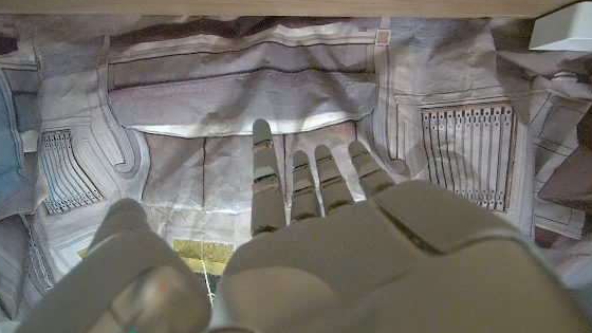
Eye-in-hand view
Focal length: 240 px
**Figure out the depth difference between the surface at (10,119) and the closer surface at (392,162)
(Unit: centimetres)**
13.0

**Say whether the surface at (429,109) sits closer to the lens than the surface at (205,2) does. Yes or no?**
no

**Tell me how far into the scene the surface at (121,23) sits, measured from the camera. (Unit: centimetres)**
48.6

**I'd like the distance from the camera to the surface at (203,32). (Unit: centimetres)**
46.7

